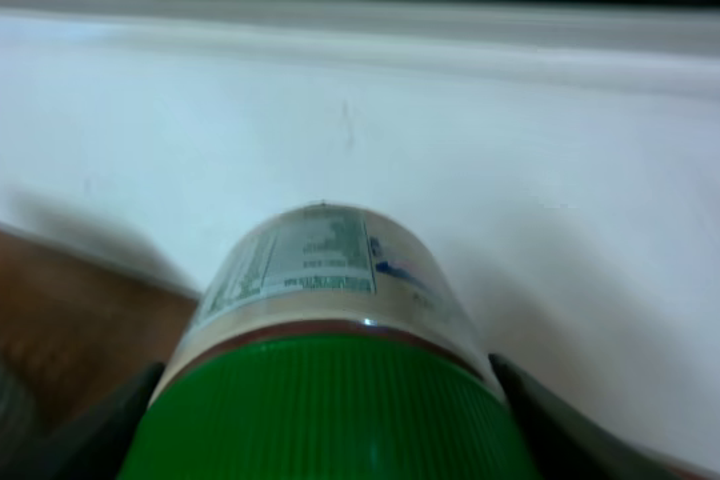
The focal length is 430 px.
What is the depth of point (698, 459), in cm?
38.9
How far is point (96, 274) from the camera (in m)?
0.673
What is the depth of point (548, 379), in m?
0.403
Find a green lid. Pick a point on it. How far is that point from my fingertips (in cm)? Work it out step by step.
Where the fingertips would meet: at (319, 396), depth ≈ 9.5 cm
Green lid: at (328, 406), depth ≈ 5.8 cm
Ahead = object depth − fingertip depth = 5.8 − 9.5 = -3.7 cm
Right of the fingertips ≈ 0.1 cm
Down from the fingertips ≈ -1.2 cm
Distance = √(ahead² + right² + down²) = √((-3.7)² + 0.1² + (-1.2)²) = 3.9 cm
